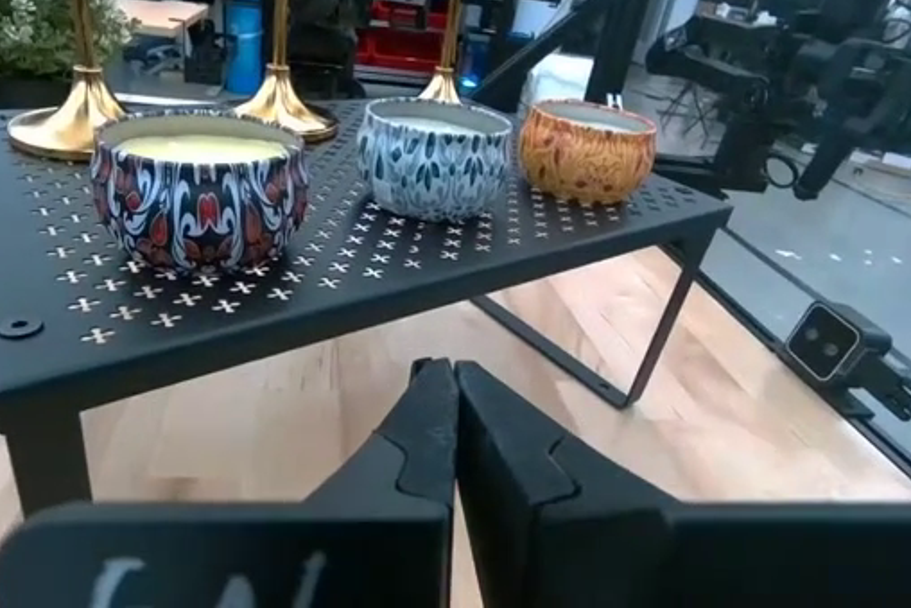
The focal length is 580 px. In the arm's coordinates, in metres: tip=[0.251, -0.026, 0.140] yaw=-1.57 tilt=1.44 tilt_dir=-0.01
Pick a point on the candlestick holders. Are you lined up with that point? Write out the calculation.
Candlestick holders: pixel (69, 126)
Where the gripper would land if lowered straight down: below the image
Gap right in the image ≈ -0.149 m
Gap up in the image ≈ 0.151 m
Image right, in the arm's axes = (cos(yaw), sin(yaw)) = (cos(-1.57), sin(-1.57)) = (0.001, -1.000)
Image up, in the arm's axes = (-sin(yaw), cos(yaw)) = (1.000, 0.001)
Move = gap right × image right + gap up × image up = -0.149 × (0.001, -1.000) + 0.151 × (1.000, 0.001) = (0.151, 0.149) m
Target = tip + move = (0.251, -0.026) + (0.151, 0.149) = (0.402, 0.123) m
Distance to move = √(0.151² + 0.149²) = 0.212 m
Lined up (within 0.02 m)? 0.212 ≥ 0.02, so no
